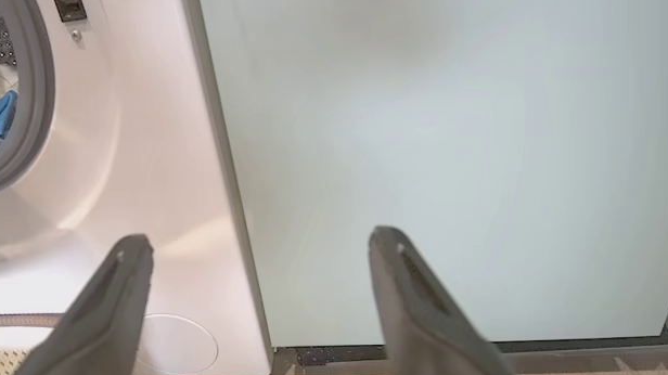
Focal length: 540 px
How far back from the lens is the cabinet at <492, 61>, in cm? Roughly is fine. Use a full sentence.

In camera coordinates, the cabinet at <492, 61> has a depth of 42 cm.

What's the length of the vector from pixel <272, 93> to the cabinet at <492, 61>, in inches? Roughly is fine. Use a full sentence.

Pixel <272, 93> and the cabinet at <492, 61> are 7 in apart.

